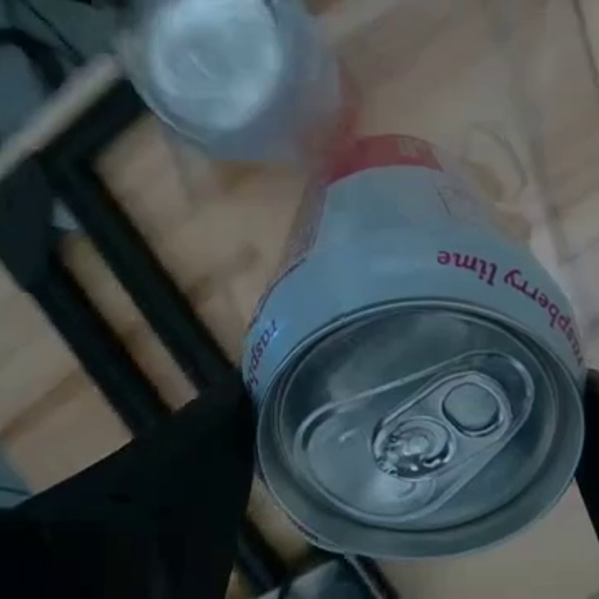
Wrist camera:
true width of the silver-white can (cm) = 5.9
